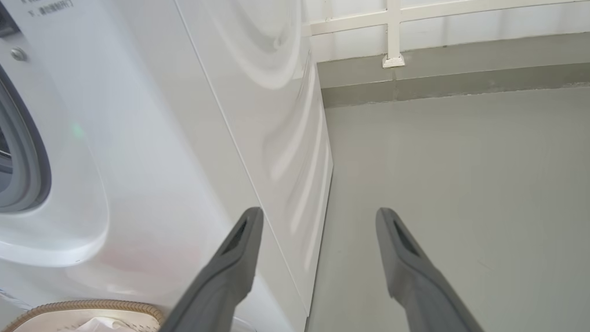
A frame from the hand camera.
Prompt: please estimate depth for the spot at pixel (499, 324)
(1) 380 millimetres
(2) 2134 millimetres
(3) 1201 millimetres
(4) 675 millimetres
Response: (1)

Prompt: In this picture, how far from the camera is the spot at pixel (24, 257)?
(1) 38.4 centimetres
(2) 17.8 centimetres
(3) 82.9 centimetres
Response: (1)

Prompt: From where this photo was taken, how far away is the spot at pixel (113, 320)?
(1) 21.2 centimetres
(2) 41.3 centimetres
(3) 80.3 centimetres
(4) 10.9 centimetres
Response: (2)

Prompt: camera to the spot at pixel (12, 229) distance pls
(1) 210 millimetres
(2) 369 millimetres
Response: (2)

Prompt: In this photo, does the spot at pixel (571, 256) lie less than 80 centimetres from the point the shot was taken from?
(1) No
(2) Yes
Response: (2)

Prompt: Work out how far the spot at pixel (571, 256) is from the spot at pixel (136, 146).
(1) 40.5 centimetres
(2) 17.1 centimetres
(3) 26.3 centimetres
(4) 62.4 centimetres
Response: (4)

